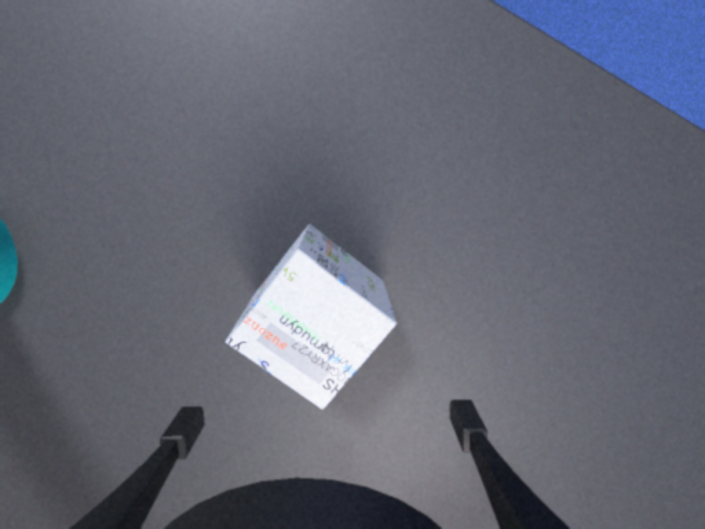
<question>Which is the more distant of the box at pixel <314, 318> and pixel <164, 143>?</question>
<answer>Pixel <164, 143>.</answer>
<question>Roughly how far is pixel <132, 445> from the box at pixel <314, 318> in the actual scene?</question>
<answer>20.7cm.</answer>
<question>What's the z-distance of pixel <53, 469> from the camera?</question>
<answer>34.2cm.</answer>
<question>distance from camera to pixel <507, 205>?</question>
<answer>30.4cm.</answer>
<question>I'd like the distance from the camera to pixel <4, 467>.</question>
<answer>34.0cm.</answer>
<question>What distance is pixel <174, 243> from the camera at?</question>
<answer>30.4cm.</answer>
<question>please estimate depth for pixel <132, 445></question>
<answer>33.9cm.</answer>
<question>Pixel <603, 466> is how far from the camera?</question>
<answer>35.2cm.</answer>
